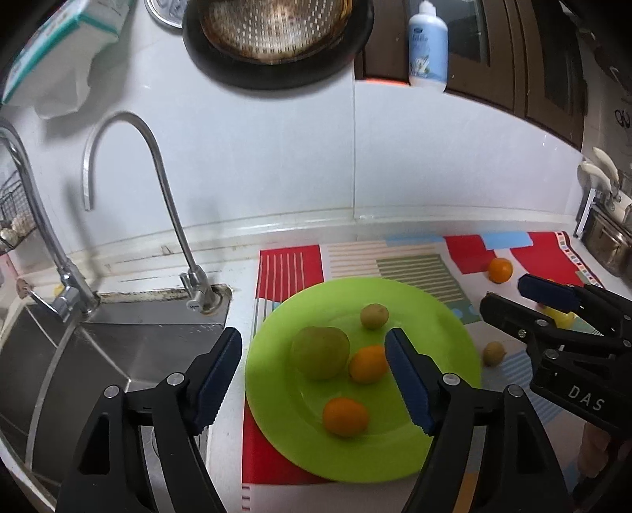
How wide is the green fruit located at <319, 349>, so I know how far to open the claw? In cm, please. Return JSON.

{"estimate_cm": 4.9}

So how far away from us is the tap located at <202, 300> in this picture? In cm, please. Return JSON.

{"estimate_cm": 27.8}

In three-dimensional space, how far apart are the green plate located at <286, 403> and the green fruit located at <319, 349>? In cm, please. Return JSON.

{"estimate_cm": 5.5}

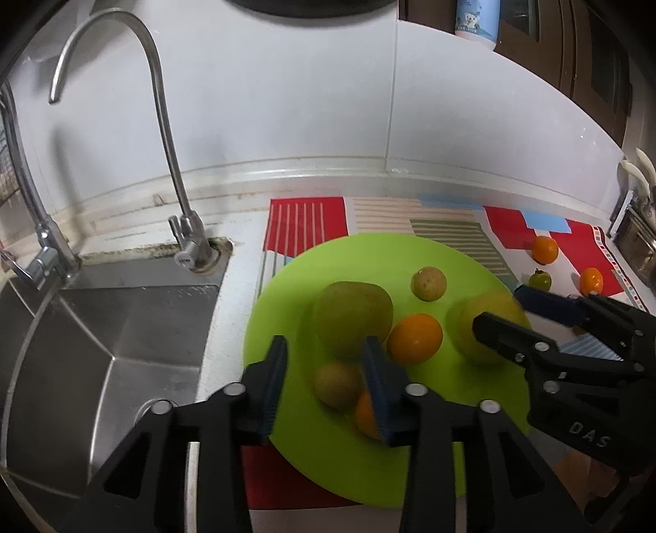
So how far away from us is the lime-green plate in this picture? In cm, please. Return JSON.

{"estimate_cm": 11.4}

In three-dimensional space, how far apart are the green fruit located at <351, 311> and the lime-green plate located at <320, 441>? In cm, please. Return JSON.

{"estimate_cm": 7.4}

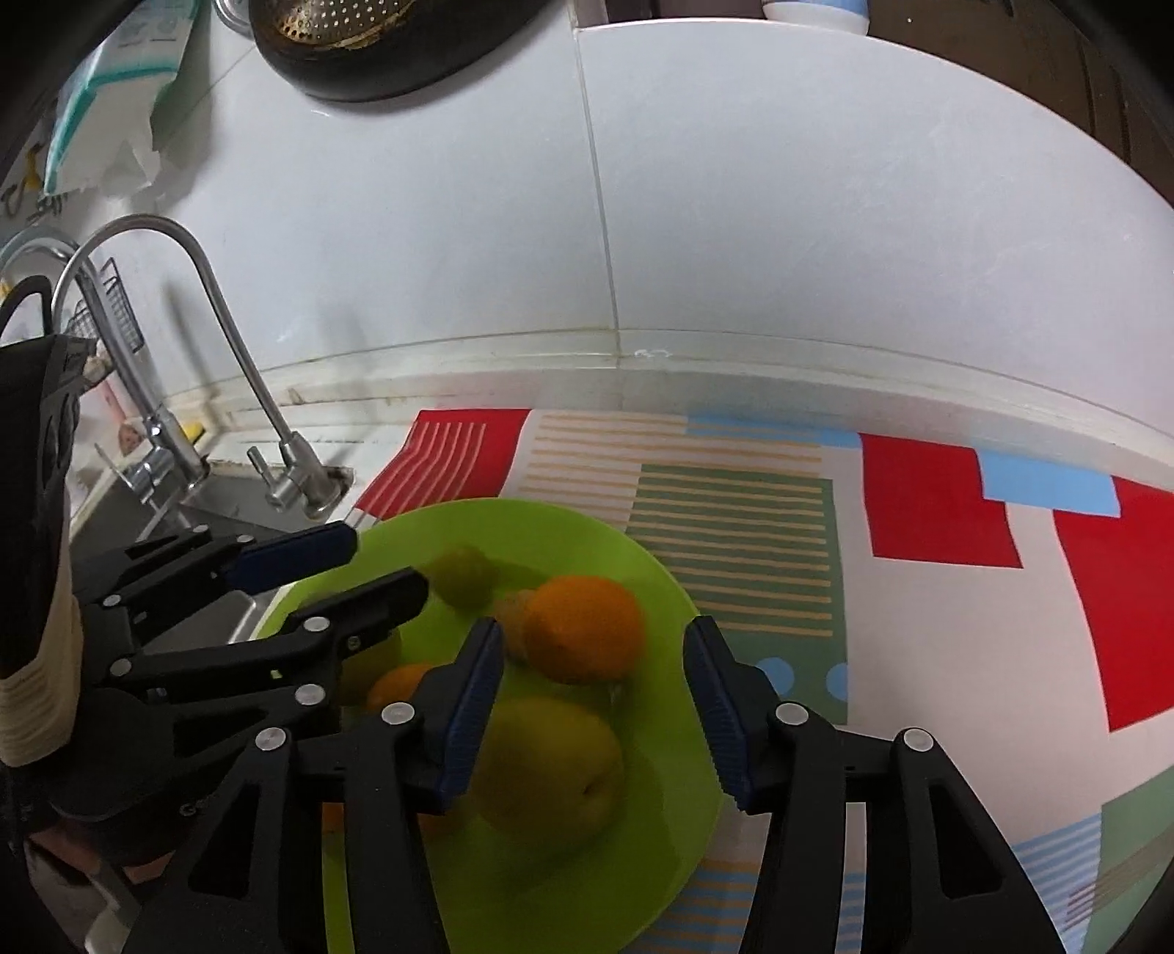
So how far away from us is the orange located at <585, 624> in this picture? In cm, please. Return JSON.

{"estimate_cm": 14.3}

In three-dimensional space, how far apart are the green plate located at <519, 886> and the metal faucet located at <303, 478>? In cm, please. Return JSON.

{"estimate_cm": 29.1}

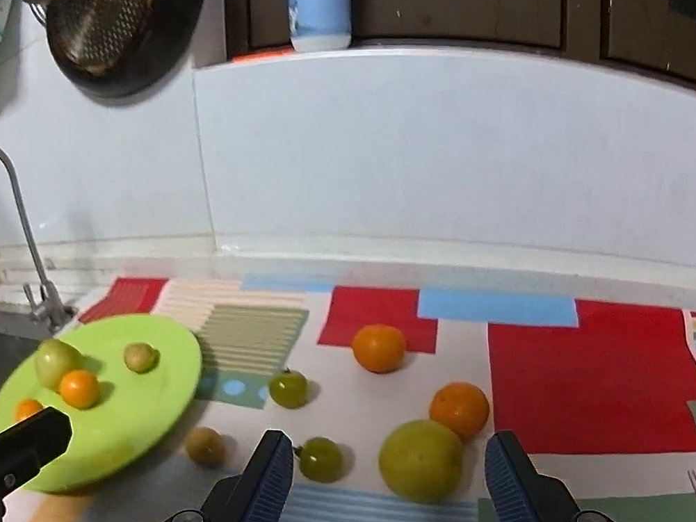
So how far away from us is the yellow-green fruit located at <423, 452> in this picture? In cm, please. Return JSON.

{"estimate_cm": 22.4}

